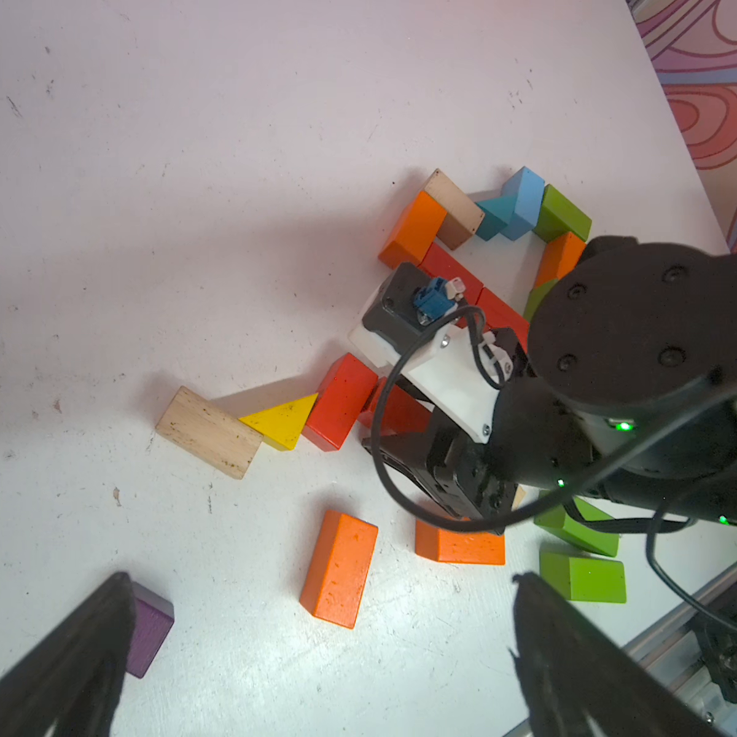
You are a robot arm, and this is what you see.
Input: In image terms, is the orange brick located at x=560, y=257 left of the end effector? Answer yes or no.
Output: No
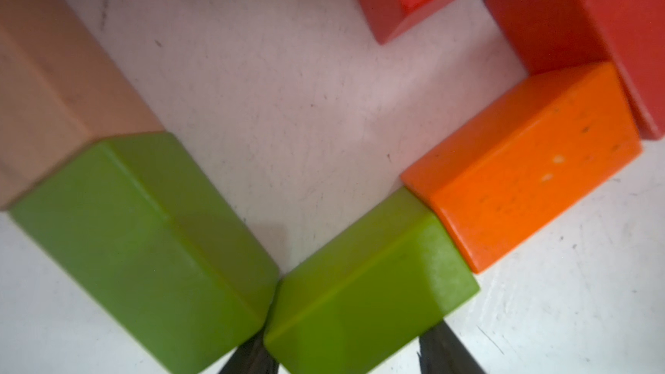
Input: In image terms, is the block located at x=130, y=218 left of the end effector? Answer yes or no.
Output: Yes
